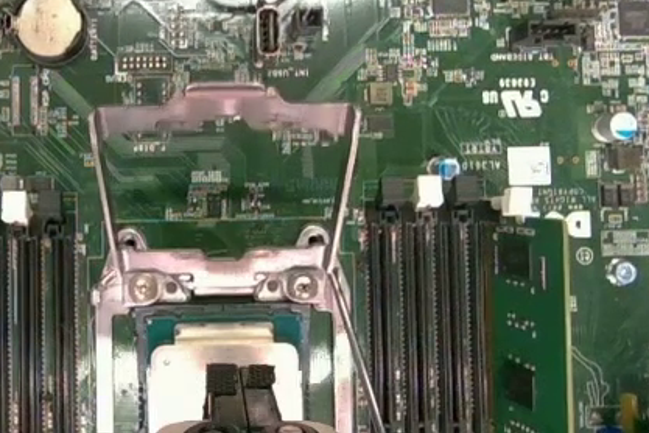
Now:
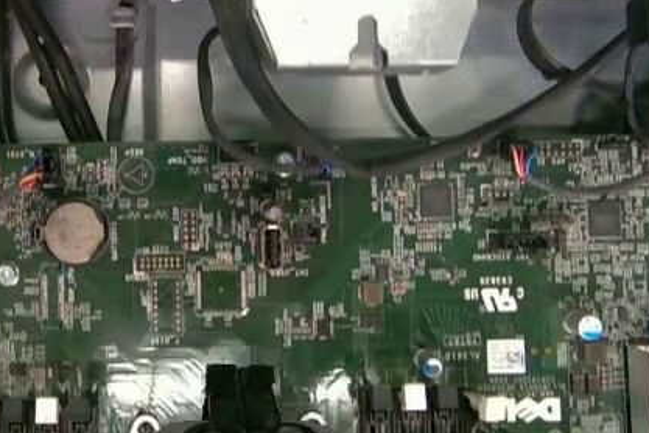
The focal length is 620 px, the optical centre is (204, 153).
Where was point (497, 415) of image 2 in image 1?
[522, 207]
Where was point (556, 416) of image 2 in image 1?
[585, 232]
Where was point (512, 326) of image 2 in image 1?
[536, 132]
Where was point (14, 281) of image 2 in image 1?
out of view
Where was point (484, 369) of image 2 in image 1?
[505, 180]
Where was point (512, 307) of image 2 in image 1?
[536, 112]
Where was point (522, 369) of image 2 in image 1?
[547, 180]
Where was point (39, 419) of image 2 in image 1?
[7, 217]
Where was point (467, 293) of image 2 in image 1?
[486, 96]
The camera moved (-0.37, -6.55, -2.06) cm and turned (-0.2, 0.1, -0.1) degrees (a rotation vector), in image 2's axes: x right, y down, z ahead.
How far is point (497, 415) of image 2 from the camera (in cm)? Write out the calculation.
Same point in image 1: (522, 207)
Lens distortion: small
Corrected for the turn = (522, 207) rotated by (0.2, -0.1, 0.1) degrees = (520, 205)
Disparity in y = 205 - 415 = -210 px
Pixels from centre = 205 - 153 = 52 px
Depth = (focal length · move down - pixels from centre · move ahead) / disparity = (620 · (-6.55) - 52 · (-2.06)) / (-210) = (-4061 - (-107.12)) / (-210) = -3953.88 / (-210) = 18.8 cm
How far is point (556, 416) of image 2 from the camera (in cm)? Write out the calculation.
Same point in image 1: (585, 232)
Lens distortion: small
Corrected for the turn = (585, 232) rotated by (0.2, -0.1, 0.1) degrees = (583, 230)
Disparity in y = 230 - 416 = -186 px
Pixels from centre = 230 - 153 = 77 px
Depth = (focal length · move down - pixels from centre · move ahead) / disparity = (620 · (-6.55) - 77 · (-2.06)) / (-186) = (-4061 - (-158.62)) / (-186) = -3902.38 / (-186) = 21.0 cm
